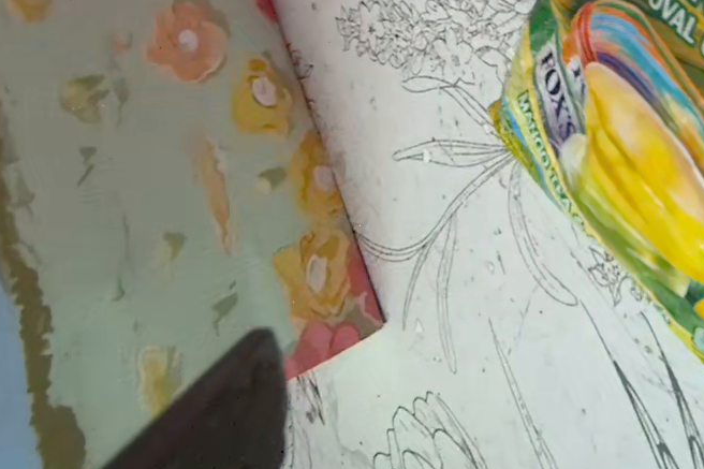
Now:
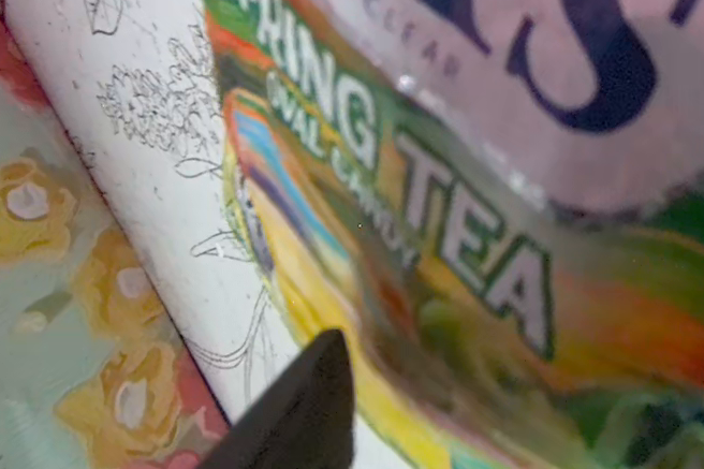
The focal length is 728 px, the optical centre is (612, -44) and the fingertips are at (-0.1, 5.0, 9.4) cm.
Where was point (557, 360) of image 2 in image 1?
out of view
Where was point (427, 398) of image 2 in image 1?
out of view
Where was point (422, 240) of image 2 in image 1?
out of view
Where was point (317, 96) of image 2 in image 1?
out of view
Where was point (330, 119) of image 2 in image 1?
out of view
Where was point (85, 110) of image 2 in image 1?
[317, 28]
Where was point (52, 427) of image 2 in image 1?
[268, 272]
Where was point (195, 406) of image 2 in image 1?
[359, 290]
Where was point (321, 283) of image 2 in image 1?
[656, 131]
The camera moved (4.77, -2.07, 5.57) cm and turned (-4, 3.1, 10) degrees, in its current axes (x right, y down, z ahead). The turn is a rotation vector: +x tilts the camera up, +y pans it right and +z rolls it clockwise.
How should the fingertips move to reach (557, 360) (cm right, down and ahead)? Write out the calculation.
In image 1: out of view, so can't triangulate
Estimated depth ≈ 7.2 cm
Right of the camera ≈ -0.5 cm
Down from the camera ≈ 3.7 cm
From the fingertips = (right, down, depth) - fingertips = (-0.5, 3.7, 7.2) - (-0.1, 5.0, 9.4) = (-0.4, -1.3, -2.2) cm
Would the fingertips close on that exact spot? no
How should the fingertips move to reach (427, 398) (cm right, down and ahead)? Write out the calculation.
In image 1: out of view, so can't triangulate
Estimated depth ≈ 9.1 cm
Right of the camera ≈ -2.3 cm
Down from the camera ≈ 5.2 cm
From the fingertips = (right, down, depth) - fingertips = (-2.3, 5.2, 9.1) - (-0.1, 5.0, 9.4) = (-2.2, 0.2, -0.3) cm
Would the fingertips close on that exact spot? maybe
